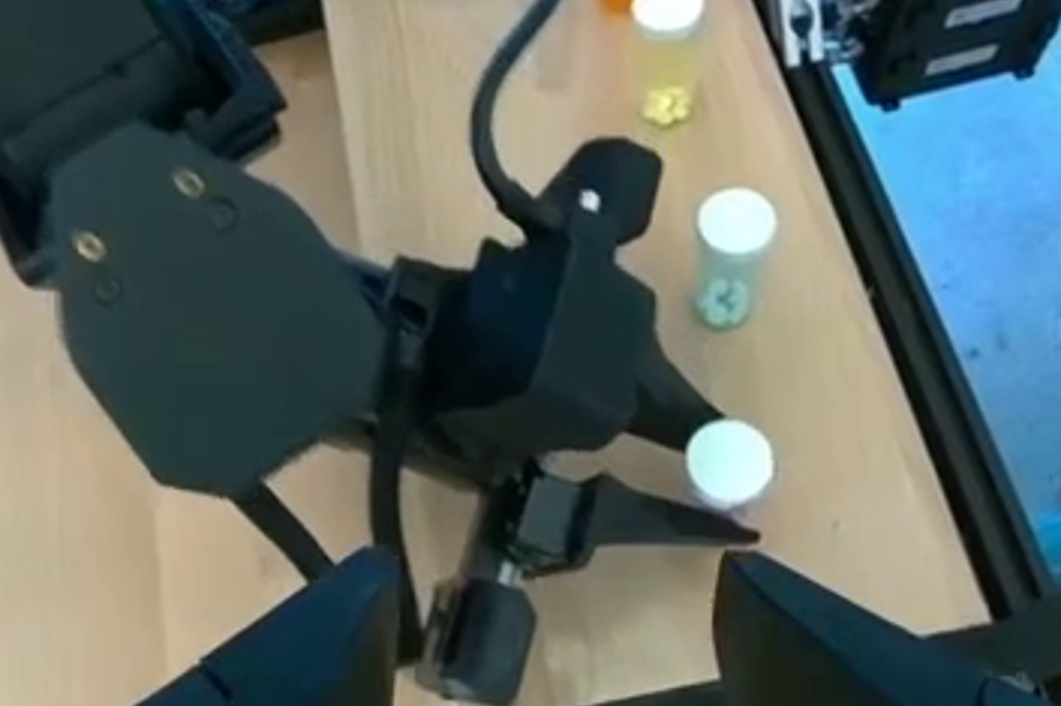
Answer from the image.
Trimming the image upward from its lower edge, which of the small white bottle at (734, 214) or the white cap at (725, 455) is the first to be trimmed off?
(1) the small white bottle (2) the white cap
2

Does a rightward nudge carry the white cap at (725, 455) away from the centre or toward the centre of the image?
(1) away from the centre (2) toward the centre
1

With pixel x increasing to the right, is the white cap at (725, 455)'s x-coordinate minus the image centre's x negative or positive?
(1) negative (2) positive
2

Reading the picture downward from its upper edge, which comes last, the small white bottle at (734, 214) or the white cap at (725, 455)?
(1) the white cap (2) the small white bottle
1

